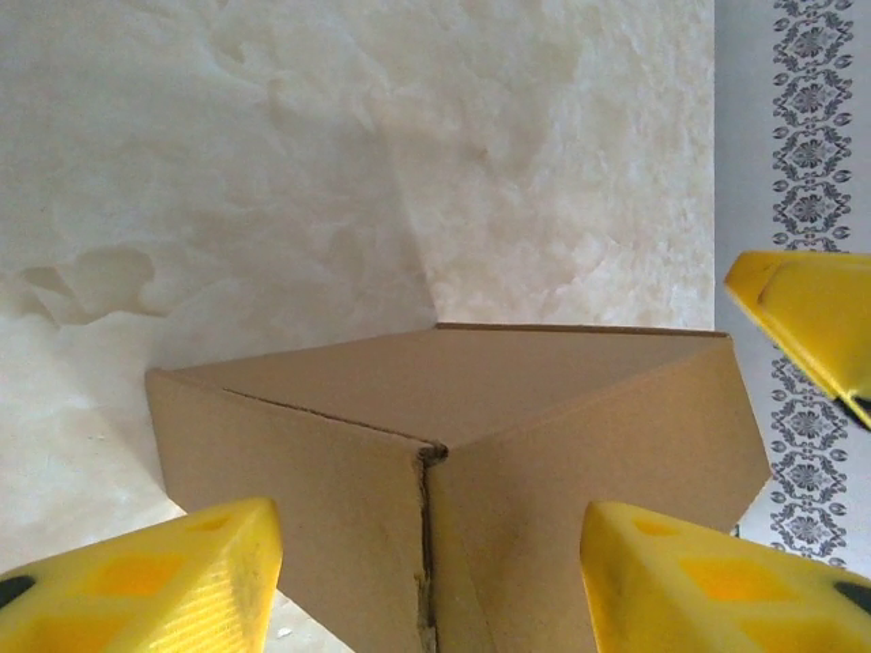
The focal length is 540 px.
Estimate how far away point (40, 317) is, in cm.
17.7
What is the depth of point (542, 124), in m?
0.364
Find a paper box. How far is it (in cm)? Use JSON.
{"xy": [545, 408], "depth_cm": 12.2}
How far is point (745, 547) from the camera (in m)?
0.073
